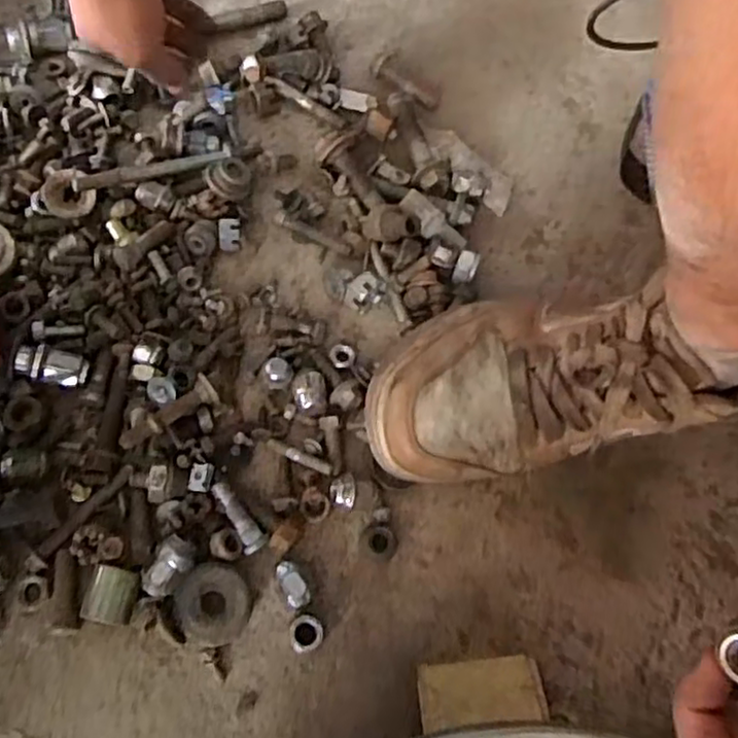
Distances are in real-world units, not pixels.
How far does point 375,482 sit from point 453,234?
18.1 centimetres

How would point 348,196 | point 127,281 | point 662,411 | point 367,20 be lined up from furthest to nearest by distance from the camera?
point 367,20 > point 348,196 > point 127,281 > point 662,411

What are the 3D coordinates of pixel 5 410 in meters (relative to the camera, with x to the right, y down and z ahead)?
(-0.219, 0.025, 0.408)

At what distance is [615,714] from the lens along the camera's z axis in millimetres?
420

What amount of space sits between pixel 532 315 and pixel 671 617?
200mm

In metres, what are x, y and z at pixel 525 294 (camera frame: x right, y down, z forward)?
(0.110, -0.053, 0.513)

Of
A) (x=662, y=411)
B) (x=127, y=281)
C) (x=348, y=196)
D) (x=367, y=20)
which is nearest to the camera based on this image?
(x=662, y=411)

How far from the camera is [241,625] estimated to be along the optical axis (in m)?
0.40

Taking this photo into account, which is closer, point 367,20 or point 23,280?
point 23,280

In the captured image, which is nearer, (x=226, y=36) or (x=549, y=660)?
(x=549, y=660)

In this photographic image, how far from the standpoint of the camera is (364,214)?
1.649ft

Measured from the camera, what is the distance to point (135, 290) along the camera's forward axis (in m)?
0.46

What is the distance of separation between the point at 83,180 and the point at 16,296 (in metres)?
0.09

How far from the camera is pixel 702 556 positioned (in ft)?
1.51

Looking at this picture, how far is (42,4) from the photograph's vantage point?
0.54 m

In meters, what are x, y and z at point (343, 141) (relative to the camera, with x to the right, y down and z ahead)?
(-0.019, -0.163, 0.508)

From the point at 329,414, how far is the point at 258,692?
16.7 centimetres

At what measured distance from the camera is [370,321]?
1.604 feet

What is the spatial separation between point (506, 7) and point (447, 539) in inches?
17.61

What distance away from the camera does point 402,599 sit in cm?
42.8

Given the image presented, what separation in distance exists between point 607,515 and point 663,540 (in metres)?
0.04

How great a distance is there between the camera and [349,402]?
1.462 ft
